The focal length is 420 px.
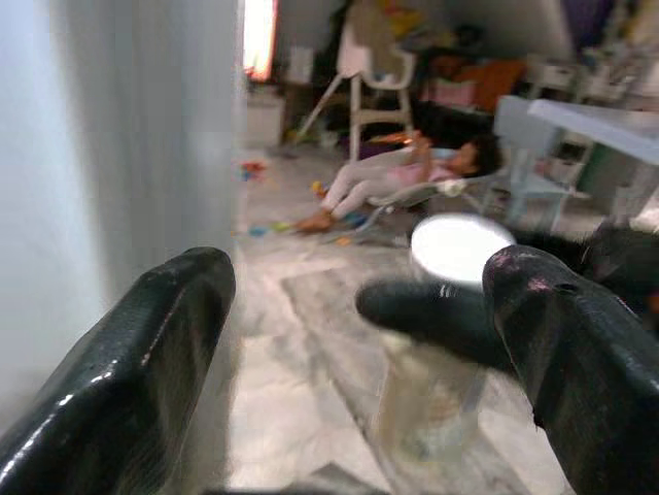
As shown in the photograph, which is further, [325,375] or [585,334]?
[325,375]

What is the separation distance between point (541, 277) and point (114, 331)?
0.078 meters

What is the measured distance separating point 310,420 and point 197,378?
1002mm

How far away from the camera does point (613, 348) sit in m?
0.062

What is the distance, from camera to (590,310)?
0.225ft

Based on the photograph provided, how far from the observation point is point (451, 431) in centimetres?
83.3

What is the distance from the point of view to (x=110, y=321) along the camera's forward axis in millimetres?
66

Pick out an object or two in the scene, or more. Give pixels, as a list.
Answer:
- person (392, 175)
- clear bottle (432, 382)

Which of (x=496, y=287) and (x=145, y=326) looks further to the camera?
(x=496, y=287)

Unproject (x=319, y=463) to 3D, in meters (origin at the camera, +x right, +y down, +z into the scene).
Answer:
(-0.028, 0.480, 0.922)

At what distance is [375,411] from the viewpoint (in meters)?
1.046

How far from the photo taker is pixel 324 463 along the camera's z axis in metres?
0.923

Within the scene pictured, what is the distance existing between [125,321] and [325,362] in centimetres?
113.7

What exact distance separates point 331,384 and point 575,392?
1088 millimetres

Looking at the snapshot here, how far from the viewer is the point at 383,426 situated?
85.7cm

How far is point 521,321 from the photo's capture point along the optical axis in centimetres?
8.2

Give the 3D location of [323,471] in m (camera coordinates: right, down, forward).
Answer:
(-0.018, 0.491, 0.909)

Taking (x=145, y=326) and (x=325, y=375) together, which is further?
(x=325, y=375)
